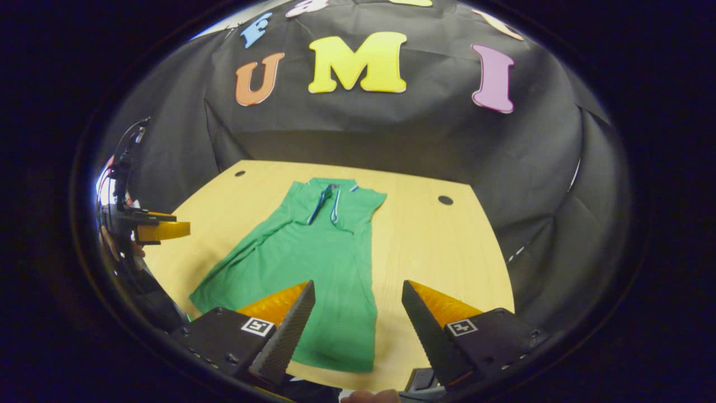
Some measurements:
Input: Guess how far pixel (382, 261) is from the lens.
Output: 36.6 cm.
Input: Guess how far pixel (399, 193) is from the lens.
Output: 58.2 cm.
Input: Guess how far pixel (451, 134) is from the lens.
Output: 49.9 cm.
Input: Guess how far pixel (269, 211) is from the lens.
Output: 47.5 cm.
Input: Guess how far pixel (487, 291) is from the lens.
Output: 26.9 cm.
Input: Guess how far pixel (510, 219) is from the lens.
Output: 53.8 cm.
